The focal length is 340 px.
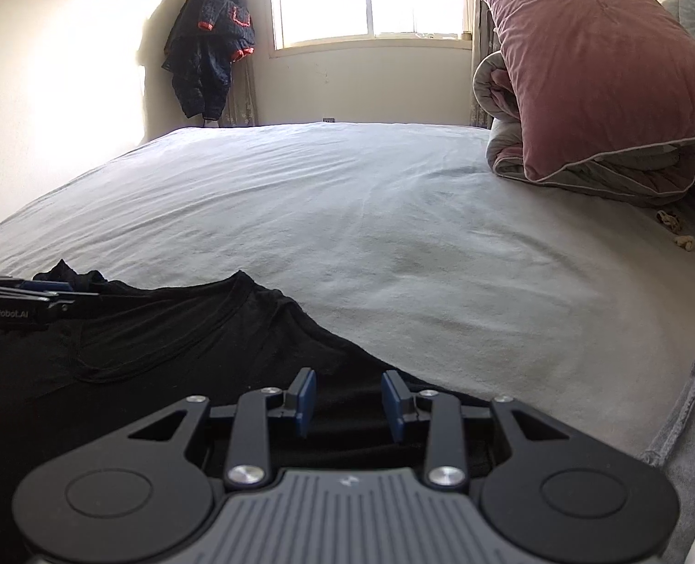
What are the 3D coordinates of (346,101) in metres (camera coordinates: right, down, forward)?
(-0.007, -1.261, 2.147)

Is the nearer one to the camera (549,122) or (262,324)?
(262,324)

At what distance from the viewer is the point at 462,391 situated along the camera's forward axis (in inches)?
7.81

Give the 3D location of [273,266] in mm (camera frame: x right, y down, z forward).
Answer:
(-75, -16, 342)

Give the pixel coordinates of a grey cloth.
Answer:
[684, 448]

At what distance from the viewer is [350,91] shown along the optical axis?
6.883ft

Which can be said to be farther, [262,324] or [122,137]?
[122,137]

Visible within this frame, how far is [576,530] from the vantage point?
0.035m

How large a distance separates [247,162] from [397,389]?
76.5 cm

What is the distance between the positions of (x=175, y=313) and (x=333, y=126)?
42.80 inches

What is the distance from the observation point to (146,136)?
1.932 meters

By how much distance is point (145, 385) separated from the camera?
205mm

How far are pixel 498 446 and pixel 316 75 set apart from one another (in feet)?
8.343

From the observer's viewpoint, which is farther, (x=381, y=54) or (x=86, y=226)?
(x=381, y=54)

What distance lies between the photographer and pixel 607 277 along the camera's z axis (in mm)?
280

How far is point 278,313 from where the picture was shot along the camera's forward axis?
26.5 cm

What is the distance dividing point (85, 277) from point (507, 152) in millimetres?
716

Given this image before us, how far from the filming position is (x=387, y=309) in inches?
10.68
